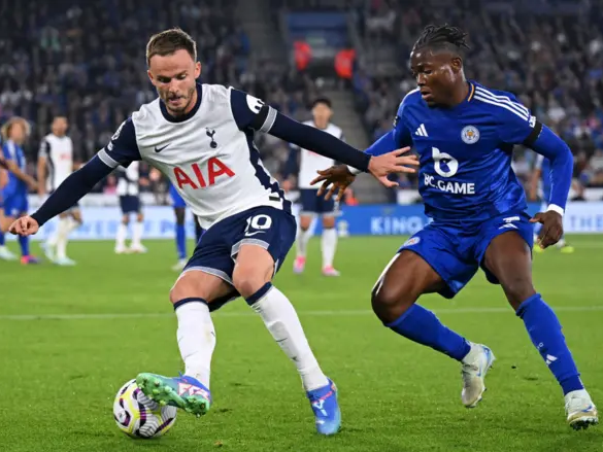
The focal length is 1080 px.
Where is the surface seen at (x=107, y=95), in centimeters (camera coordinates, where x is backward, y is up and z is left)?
(-2963, 357, 529)

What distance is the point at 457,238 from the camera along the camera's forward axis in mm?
5409

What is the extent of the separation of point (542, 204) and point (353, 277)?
434 inches

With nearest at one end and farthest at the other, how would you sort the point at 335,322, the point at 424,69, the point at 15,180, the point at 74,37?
the point at 424,69, the point at 335,322, the point at 15,180, the point at 74,37

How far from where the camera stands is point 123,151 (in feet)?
16.7

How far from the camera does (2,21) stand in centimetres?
3172

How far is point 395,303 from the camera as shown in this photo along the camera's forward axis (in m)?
5.26

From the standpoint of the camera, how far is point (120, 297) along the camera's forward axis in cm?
1144

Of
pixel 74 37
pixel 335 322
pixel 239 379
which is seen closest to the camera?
pixel 239 379

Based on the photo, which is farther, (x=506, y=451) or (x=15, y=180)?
(x=15, y=180)

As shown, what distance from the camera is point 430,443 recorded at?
4.63 metres

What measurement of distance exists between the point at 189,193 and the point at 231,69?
26.1 m

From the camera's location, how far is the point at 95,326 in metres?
9.01

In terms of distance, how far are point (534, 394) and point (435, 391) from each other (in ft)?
1.74

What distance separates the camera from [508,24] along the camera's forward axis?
34610 mm

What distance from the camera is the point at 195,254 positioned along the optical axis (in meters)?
5.10

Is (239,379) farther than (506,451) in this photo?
Yes

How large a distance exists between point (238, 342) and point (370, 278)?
18.6 ft

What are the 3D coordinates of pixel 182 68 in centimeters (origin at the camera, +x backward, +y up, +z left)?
(-484, 70, 53)

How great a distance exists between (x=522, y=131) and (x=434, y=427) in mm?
1507

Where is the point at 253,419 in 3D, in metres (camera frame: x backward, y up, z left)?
(-5.16, -0.92, 0.23)

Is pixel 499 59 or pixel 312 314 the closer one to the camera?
pixel 312 314

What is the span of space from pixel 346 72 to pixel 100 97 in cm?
749
